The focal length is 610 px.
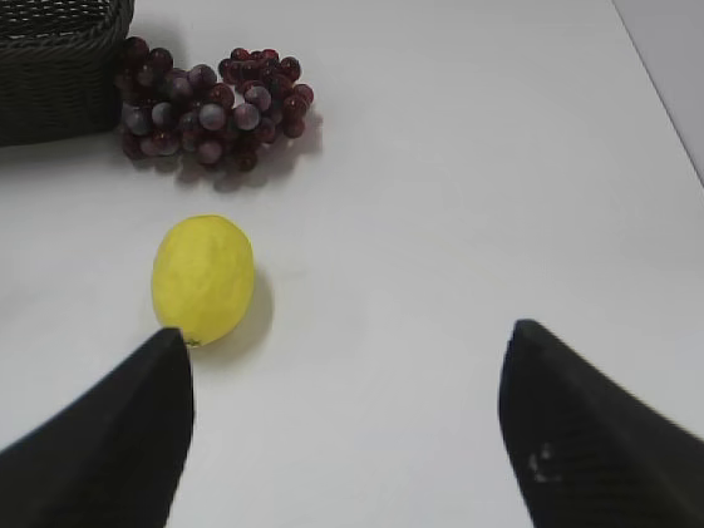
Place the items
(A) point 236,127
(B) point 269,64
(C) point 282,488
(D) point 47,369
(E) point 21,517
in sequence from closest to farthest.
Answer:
(E) point 21,517
(C) point 282,488
(D) point 47,369
(A) point 236,127
(B) point 269,64

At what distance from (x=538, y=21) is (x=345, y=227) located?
321 millimetres

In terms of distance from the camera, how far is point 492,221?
17.17 inches

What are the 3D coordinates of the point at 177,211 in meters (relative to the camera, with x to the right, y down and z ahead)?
(-0.122, -0.037, 0.433)

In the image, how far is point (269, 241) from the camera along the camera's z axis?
420 mm

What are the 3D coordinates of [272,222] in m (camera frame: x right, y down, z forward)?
(-0.055, -0.029, 0.430)

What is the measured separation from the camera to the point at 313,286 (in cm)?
39.9

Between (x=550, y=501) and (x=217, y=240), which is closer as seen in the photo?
(x=550, y=501)

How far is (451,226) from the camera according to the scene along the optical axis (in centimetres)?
43.3

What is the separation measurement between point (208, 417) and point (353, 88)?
304mm

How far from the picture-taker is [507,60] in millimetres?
550

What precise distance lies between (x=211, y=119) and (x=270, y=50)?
0.426ft

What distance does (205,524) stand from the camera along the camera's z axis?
0.312 m

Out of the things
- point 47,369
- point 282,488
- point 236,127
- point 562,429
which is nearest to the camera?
point 562,429

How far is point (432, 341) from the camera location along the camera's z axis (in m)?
0.377

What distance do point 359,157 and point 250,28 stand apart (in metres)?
0.197

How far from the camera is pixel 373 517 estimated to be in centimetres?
31.6

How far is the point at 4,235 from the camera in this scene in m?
0.417

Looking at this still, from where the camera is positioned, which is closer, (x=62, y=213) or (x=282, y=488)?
(x=282, y=488)

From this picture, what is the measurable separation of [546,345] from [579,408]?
0.020 meters

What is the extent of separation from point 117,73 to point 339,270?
20.6 centimetres

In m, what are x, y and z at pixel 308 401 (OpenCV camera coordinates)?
(-0.025, 0.078, 0.352)
